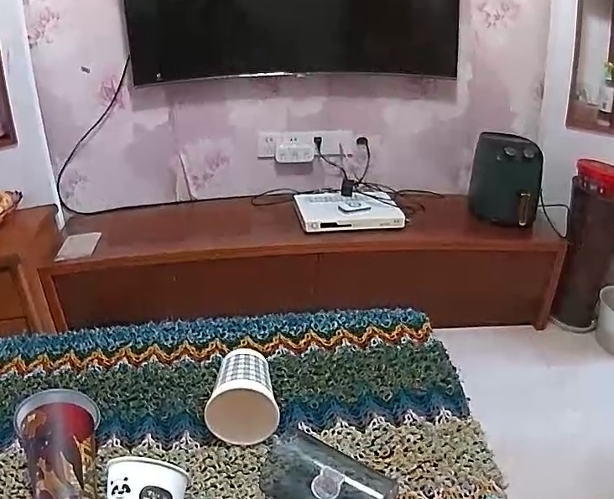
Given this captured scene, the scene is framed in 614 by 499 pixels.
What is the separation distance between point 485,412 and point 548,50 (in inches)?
55.99

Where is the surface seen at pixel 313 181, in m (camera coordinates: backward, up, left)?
(-2.085, 0.276, -0.028)

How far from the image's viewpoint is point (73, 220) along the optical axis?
78.58 inches

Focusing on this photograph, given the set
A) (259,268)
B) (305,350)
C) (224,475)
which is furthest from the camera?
(259,268)

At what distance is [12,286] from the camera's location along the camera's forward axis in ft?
4.946

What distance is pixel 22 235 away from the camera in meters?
1.571

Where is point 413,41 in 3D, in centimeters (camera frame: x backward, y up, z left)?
(-179.2, 78.6, -39.5)

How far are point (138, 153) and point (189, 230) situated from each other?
438mm

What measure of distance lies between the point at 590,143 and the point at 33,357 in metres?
2.144

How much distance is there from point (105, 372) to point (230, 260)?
41.96 inches

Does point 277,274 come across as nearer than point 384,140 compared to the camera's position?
Yes

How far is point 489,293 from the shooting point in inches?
72.45

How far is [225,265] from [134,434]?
1169 mm

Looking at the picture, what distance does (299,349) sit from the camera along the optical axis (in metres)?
0.665

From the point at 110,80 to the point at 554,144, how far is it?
1.748 m

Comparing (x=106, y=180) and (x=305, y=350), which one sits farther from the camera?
(x=106, y=180)

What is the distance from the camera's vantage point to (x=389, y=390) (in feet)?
1.945

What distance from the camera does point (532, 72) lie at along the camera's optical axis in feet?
6.303

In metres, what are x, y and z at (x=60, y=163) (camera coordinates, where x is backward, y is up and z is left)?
(-1.916, 0.390, 0.968)

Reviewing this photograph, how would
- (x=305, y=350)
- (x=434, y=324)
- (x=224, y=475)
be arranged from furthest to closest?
(x=434, y=324) → (x=305, y=350) → (x=224, y=475)

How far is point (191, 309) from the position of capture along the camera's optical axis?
1.743 meters

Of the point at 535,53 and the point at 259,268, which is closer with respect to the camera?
the point at 259,268

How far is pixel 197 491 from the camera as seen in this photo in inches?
18.07
